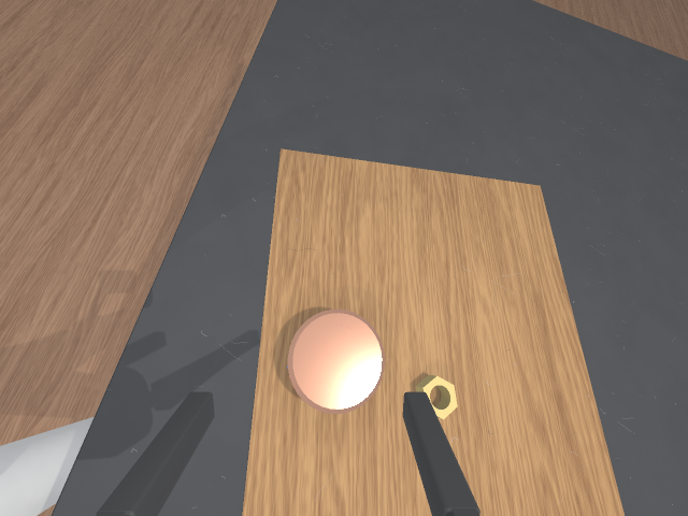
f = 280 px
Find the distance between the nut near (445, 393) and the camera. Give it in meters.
0.275

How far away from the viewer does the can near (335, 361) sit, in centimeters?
24.0

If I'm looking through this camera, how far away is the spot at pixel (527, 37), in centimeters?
52.7

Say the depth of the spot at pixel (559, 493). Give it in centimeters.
27.4

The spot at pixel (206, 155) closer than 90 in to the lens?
yes

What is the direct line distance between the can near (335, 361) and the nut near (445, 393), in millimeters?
119

